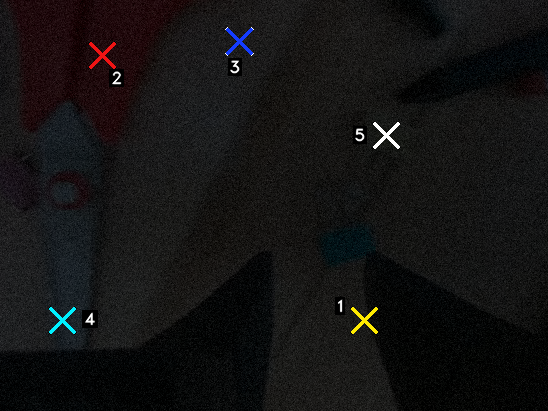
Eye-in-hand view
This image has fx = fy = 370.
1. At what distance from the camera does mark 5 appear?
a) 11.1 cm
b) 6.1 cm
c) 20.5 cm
a
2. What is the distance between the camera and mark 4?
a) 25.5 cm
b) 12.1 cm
b
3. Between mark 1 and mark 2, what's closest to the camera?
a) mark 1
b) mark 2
b
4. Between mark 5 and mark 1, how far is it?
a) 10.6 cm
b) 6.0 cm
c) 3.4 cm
b
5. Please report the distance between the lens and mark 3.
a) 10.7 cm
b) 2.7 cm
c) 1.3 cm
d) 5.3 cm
a
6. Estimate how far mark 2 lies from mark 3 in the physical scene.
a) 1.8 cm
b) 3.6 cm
b
